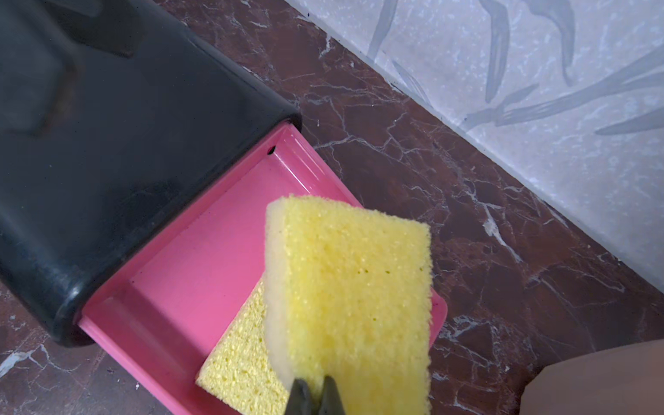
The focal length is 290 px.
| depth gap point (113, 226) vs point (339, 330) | 2 inches. |
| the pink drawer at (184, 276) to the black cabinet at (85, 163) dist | 3 inches. |
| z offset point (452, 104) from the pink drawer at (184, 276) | 12 inches. |
